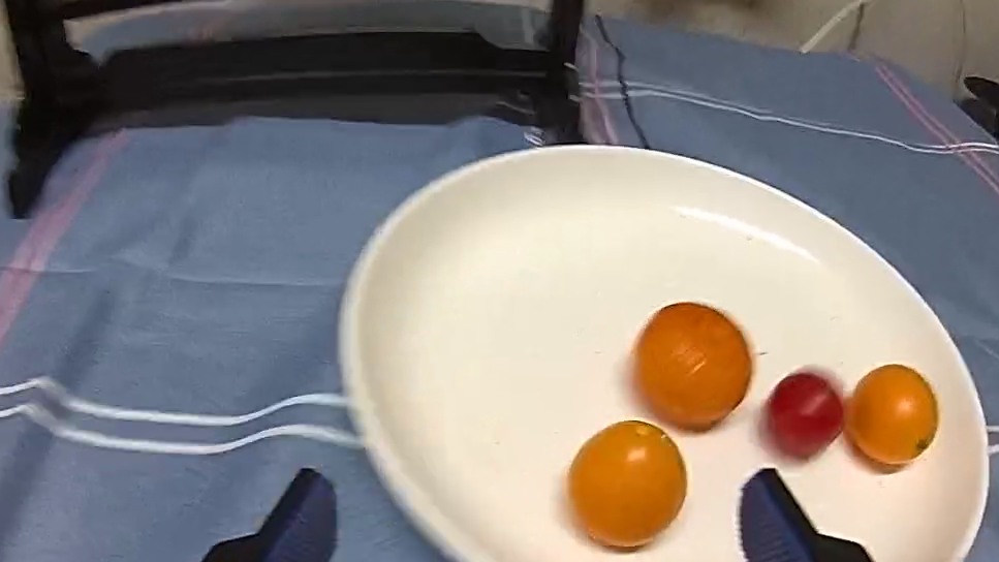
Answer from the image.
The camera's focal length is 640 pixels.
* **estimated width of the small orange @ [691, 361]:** 4.3 cm
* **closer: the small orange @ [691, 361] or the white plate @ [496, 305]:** The small orange
